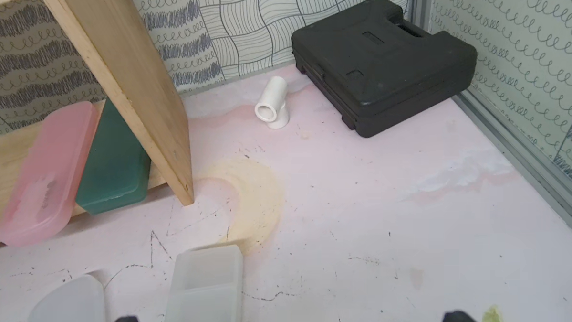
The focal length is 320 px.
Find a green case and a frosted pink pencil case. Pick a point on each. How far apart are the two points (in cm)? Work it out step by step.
Green case: at (115, 176), depth ≈ 36.2 cm
Frosted pink pencil case: at (41, 202), depth ≈ 36.4 cm
Difference in the image plane ≈ 8.9 cm
Depth difference = 36.4 - 36.2 = 0.2 cm
Distance = sqrt(difference in the image plane^2 + depth difference^2) = sqrt(8.9^2 + 0.2^2) = 8.9 cm
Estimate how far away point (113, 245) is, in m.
0.413
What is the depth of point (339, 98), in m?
0.456
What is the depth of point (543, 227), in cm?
32.5
